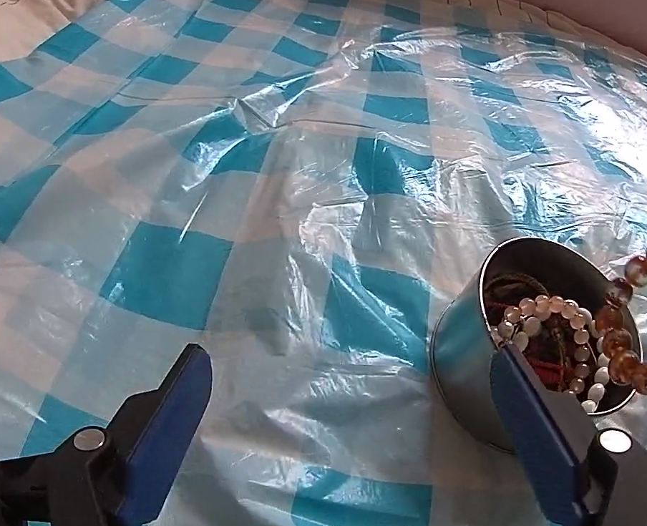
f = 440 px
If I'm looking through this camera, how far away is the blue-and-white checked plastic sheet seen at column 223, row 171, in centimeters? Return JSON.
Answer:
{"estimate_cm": 26.6}
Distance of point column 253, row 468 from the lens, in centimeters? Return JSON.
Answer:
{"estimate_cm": 14.7}
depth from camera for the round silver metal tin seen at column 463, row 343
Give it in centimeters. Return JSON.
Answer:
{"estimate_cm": 17.9}
